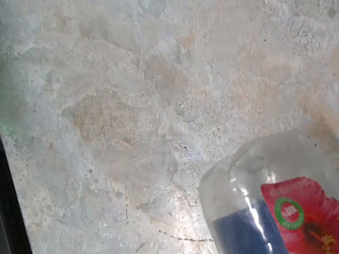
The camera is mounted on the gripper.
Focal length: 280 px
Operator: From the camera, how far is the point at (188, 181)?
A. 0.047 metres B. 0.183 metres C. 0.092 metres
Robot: B
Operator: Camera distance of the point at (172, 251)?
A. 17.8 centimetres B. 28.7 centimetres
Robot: A
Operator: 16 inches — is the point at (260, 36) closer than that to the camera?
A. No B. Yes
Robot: B
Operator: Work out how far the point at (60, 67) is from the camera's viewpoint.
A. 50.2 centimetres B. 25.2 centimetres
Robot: B
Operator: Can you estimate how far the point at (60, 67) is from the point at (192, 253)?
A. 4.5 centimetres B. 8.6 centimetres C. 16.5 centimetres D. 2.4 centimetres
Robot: C
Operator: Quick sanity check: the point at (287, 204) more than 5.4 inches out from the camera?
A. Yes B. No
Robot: B
